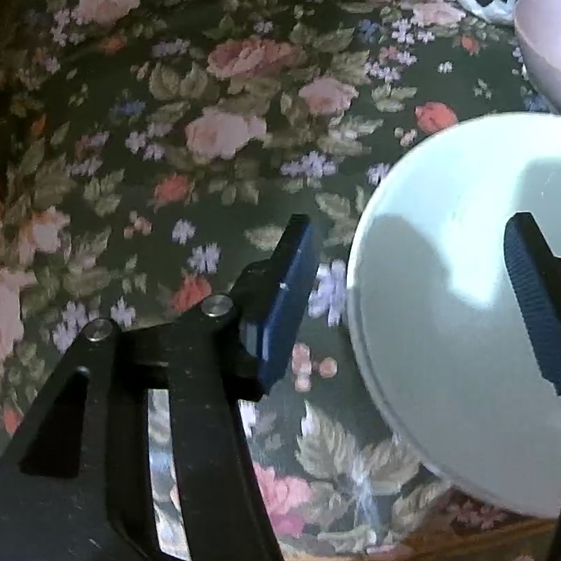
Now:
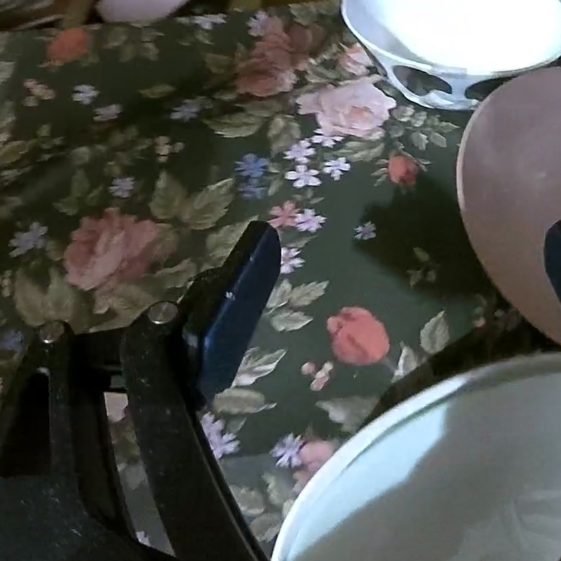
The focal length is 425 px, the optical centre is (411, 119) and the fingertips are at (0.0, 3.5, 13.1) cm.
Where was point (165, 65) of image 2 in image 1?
out of view
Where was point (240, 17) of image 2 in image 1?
out of view
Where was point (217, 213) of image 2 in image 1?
[340, 46]
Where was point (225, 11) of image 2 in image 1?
out of view
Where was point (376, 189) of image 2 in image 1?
[453, 51]
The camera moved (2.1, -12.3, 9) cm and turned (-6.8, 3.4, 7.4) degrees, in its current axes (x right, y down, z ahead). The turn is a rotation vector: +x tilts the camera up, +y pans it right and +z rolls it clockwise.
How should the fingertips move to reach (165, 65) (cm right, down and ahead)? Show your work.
Match in image 1: out of view, so can't triangulate
Estimated depth ≈ 18.0 cm
Right of the camera ≈ -11.9 cm
Down from the camera ≈ -2.6 cm
Offset = (right, down, depth) - fingertips = (-11.9, -2.6, 18.0) - (0.0, 3.5, 13.1) = (-11.9, -6.1, 4.9) cm
Between the fingers? no
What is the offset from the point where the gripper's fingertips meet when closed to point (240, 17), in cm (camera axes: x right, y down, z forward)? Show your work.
Match in image 1: out of view, so can't triangulate
Estimated depth ≈ 20.6 cm
Right of the camera ≈ -9.0 cm
Down from the camera ≈ -5.4 cm
Offset = (right, down, depth) - fingertips = (-9.0, -5.4, 20.6) - (0.0, 3.5, 13.1) = (-9.0, -8.9, 7.5) cm
Between the fingers? no
